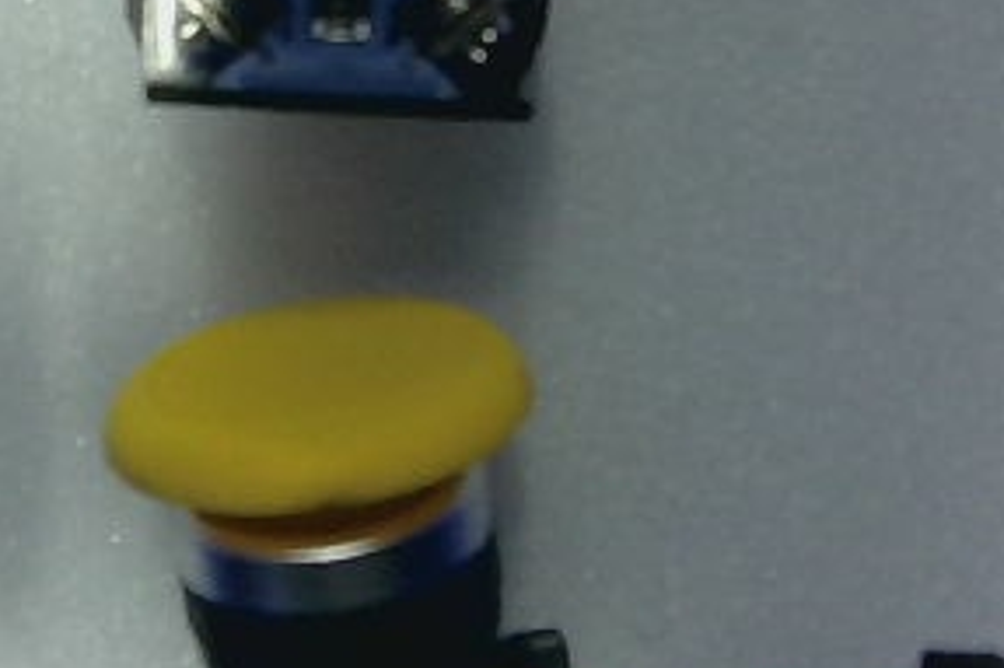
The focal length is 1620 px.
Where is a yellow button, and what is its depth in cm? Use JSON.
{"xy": [358, 396], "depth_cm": 14.7}
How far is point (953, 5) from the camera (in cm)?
16.2
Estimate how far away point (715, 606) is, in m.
0.17
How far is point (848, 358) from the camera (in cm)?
16.7
